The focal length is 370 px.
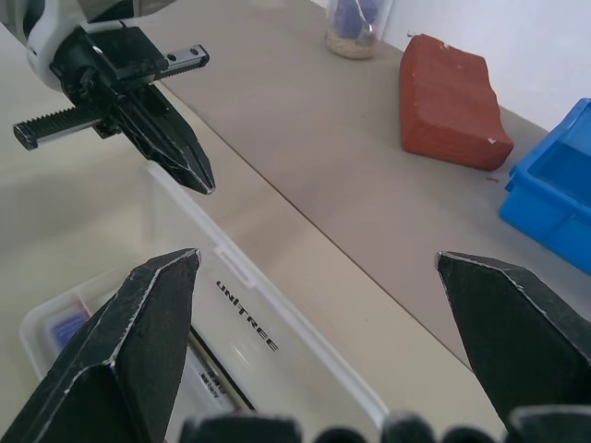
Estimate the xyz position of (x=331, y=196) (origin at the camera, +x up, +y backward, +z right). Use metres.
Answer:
(0.025, -0.365, 0.039)

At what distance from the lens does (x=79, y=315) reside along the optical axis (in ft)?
0.786

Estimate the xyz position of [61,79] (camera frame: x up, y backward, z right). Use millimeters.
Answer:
(81, -206, -132)

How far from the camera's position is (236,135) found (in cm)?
40.6

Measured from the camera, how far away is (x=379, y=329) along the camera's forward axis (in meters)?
0.277

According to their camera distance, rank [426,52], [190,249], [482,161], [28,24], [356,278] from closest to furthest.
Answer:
[190,249] < [28,24] < [356,278] < [482,161] < [426,52]

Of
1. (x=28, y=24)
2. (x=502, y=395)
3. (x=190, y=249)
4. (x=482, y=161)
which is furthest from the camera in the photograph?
(x=482, y=161)

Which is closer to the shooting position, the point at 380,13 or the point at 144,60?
the point at 144,60

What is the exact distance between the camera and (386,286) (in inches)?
11.94

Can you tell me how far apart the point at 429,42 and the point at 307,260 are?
1.399ft

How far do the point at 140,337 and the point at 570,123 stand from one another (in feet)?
1.676

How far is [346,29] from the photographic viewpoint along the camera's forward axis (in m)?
0.550

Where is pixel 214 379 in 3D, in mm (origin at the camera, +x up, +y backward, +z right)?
(-102, -234, -50)

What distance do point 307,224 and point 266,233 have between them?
0.039m

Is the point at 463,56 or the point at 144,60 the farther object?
the point at 463,56

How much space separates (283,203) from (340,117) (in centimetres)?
17.4

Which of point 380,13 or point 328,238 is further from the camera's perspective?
point 380,13

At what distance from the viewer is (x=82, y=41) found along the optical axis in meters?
0.192

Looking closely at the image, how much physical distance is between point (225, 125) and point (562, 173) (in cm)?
41.5

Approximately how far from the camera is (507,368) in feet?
0.236

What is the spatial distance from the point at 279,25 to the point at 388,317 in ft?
1.771

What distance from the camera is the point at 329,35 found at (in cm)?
57.5

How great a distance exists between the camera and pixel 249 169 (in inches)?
14.67
